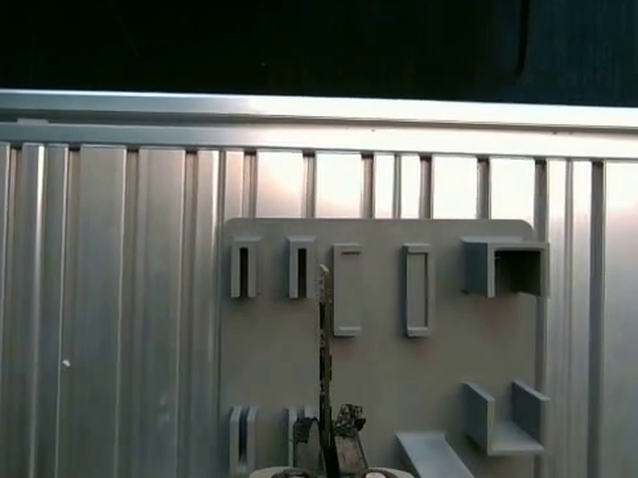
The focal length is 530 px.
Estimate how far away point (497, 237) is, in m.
0.349
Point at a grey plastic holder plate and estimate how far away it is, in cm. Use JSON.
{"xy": [433, 351], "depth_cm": 34.6}
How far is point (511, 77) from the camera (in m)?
1.173
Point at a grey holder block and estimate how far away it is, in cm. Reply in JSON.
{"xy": [522, 270], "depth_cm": 33.5}
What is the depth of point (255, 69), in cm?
117.1
